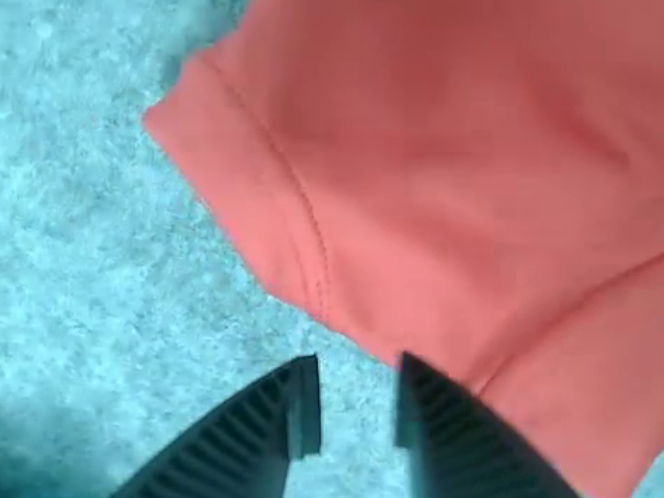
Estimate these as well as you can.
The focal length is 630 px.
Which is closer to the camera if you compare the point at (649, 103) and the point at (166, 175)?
The point at (649, 103).
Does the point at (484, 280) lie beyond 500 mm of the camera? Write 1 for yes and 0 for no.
0
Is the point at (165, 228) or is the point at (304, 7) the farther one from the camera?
The point at (165, 228).
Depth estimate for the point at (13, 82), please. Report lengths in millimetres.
Approx. 217 mm.
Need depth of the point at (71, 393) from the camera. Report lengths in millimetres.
Approx. 245 mm.
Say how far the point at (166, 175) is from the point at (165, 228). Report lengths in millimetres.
Approx. 18 mm.
